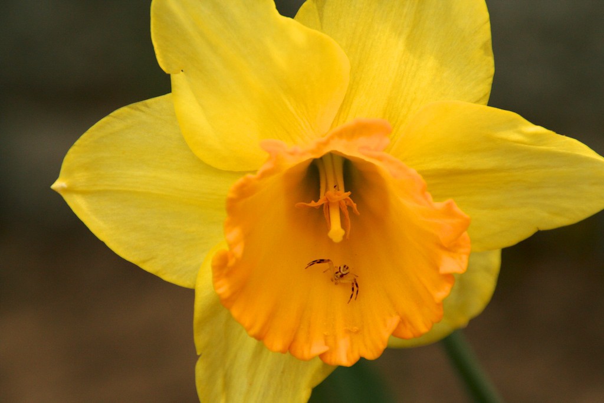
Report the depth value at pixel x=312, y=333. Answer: approx. 5.1 inches
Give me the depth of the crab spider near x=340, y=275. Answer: approx. 5.3 inches
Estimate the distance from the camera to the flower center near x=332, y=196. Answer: approx. 5.5 inches
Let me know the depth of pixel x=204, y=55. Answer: approx. 4.8 inches
